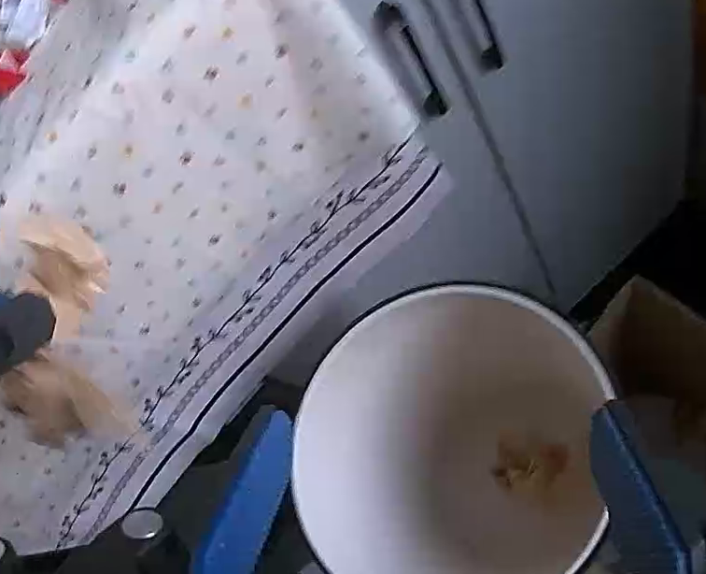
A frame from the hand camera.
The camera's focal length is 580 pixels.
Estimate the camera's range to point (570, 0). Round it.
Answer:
45 cm
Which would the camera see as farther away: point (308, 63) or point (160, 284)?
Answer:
point (160, 284)
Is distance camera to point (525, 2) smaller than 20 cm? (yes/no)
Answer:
no
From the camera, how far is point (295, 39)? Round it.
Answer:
33 cm
